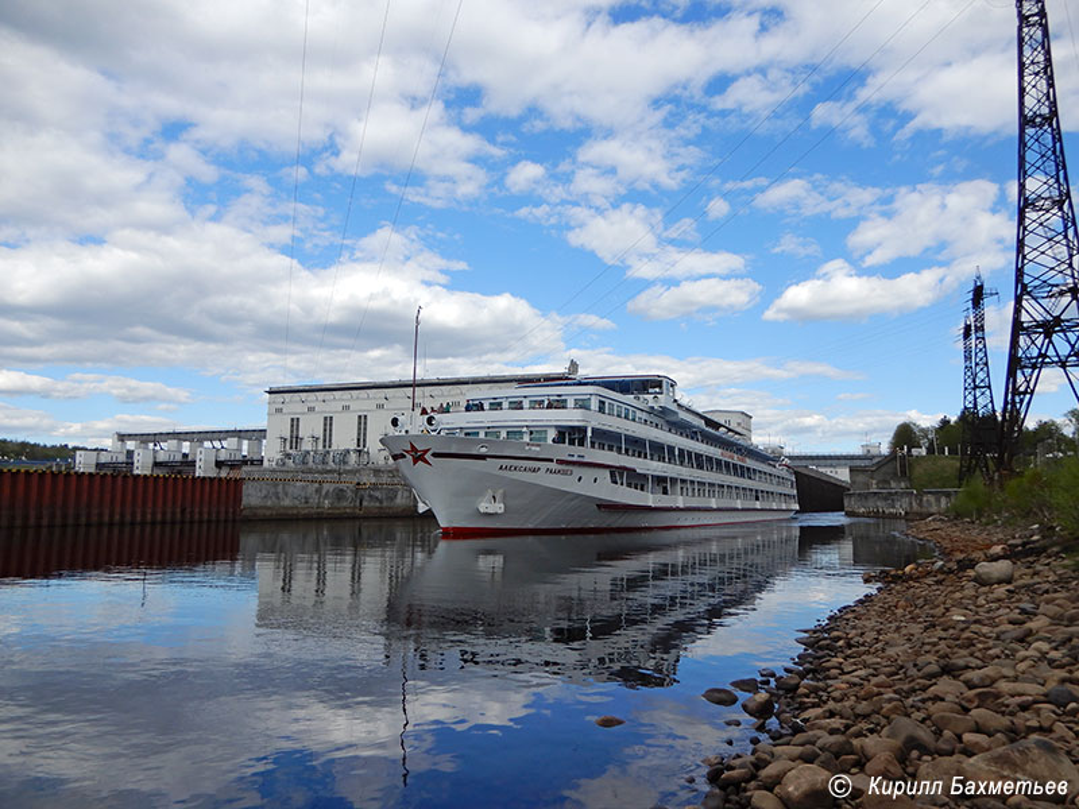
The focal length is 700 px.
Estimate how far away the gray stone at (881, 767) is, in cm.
571.9
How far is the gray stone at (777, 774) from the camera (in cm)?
606.6
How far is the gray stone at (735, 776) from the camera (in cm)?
623.8
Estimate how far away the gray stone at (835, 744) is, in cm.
640.2
